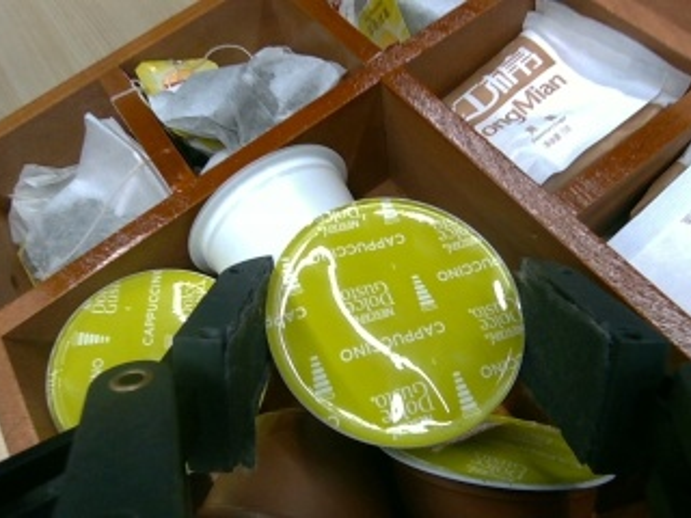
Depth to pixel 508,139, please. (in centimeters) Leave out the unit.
13.4

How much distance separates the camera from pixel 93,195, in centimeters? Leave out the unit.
15.1

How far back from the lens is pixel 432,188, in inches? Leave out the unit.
5.7

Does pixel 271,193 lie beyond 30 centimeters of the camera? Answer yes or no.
No.

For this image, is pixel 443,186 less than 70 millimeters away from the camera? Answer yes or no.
No.

